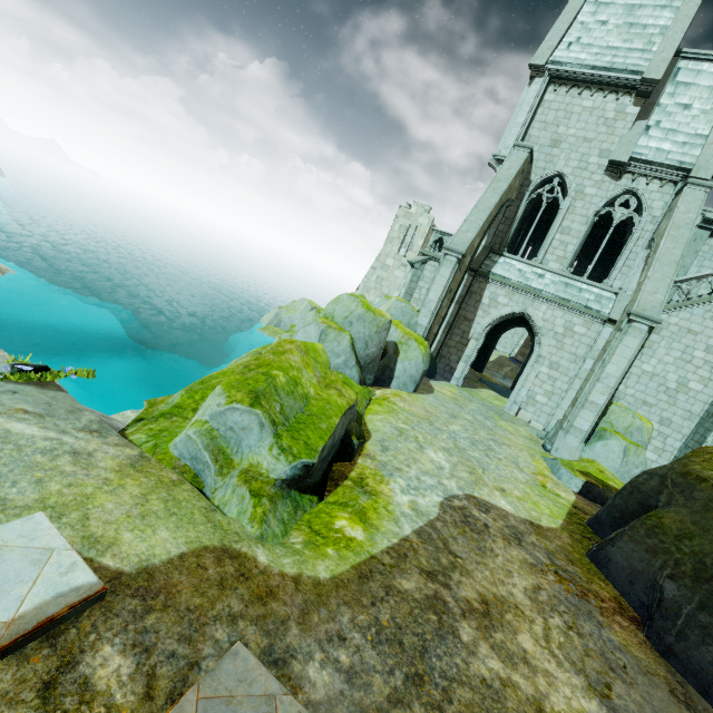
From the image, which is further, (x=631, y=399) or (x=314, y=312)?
(x=314, y=312)

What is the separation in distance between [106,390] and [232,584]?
23539 millimetres

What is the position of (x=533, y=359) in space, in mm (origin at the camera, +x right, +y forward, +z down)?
(8591, 17344, 135)

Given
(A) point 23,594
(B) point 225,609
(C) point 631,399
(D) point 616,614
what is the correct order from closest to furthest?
(A) point 23,594 < (B) point 225,609 < (D) point 616,614 < (C) point 631,399

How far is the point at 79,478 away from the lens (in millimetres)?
3801

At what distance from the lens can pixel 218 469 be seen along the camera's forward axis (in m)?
4.87

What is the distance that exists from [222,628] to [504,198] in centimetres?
1819

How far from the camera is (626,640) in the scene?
515cm

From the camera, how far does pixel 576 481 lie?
10.4m

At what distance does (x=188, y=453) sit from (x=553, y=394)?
16765 millimetres

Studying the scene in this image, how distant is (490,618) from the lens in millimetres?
4496

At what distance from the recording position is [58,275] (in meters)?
63.4

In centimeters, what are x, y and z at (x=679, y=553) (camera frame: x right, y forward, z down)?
(533, 589, 325)

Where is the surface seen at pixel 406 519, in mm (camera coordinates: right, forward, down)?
(804, 5785, 2649)

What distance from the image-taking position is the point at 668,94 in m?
16.5

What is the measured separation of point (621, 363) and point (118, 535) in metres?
14.6

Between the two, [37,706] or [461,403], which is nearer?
[37,706]

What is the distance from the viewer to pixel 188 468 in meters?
4.96

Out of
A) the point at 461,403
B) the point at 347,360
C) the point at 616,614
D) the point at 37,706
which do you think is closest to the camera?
the point at 37,706

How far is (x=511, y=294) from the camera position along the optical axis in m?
17.6

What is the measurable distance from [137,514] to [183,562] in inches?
29.2

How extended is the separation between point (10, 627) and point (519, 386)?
1845 centimetres

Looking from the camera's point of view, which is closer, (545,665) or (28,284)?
(545,665)
